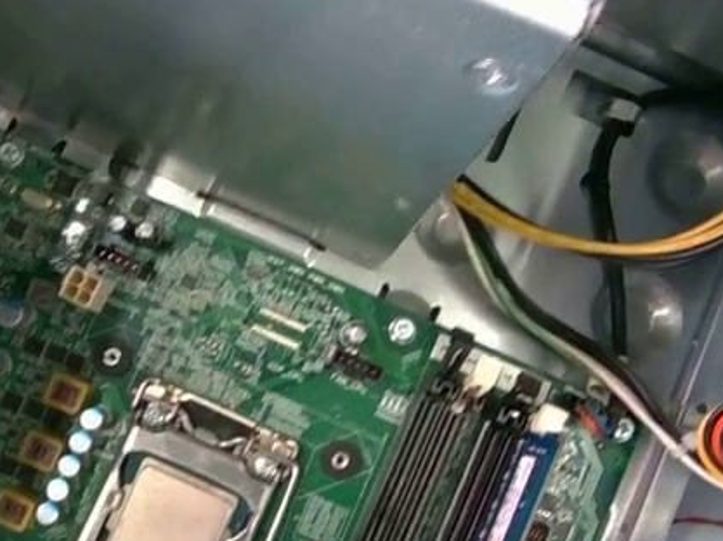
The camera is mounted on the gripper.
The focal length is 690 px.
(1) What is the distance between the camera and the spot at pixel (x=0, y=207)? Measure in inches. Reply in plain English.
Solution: The camera is separated from the spot at pixel (x=0, y=207) by 8.0 in.
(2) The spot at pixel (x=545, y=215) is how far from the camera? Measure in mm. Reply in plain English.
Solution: The spot at pixel (x=545, y=215) lies at roughly 235 mm from the camera.
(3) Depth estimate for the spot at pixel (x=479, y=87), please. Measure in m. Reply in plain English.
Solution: The z-distance from the camera to the spot at pixel (x=479, y=87) is 0.092 m.
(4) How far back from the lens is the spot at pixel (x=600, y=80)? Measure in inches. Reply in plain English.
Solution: Looking through the camera, the spot at pixel (x=600, y=80) is about 9.6 in away.
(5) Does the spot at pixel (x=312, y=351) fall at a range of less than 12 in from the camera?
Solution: yes
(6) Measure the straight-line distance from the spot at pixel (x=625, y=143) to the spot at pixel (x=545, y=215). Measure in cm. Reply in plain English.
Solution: The estimated distance from the spot at pixel (x=545, y=215) to the spot at pixel (x=625, y=143) is 3.8 cm.
